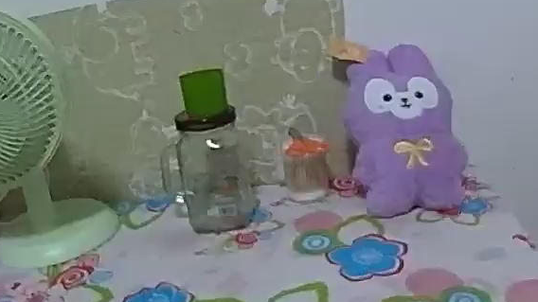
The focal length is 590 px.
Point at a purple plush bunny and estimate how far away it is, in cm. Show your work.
Pixel: (398, 115)
Opposite edges: (355, 138), (451, 122)
Size in the image = √((451 - 355)² + (138 - 122)²) = 97 px
Physical size ≈ 12.0 cm
Depth = focal length · physical size / size in the image = 590 · 12.0 / 97 = 73.0 cm
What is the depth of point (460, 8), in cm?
73.5
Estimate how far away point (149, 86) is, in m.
0.77
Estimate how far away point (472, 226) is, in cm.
63.2
